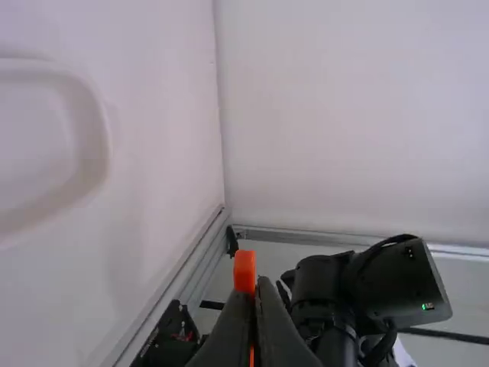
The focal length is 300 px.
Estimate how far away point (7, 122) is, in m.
0.275
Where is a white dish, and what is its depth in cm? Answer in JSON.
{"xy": [53, 124], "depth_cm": 32.3}
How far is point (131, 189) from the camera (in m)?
0.473
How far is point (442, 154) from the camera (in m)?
0.813
